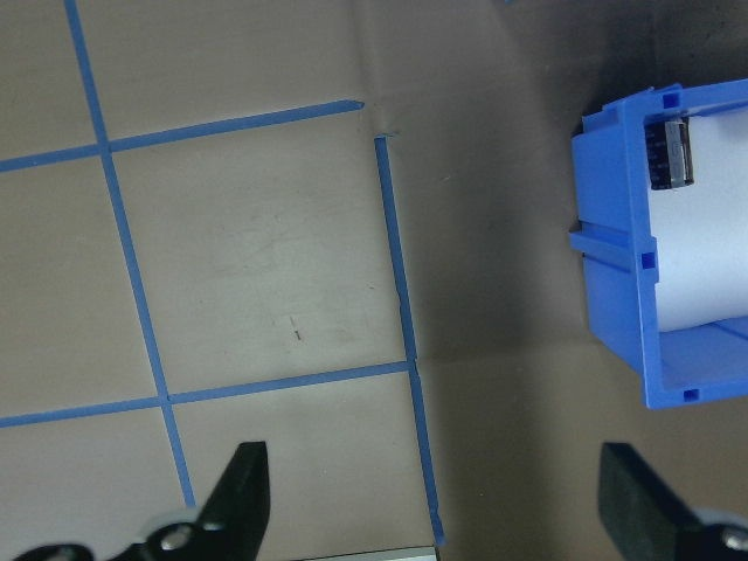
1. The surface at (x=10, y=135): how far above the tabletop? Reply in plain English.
Its height is 0.0 cm.
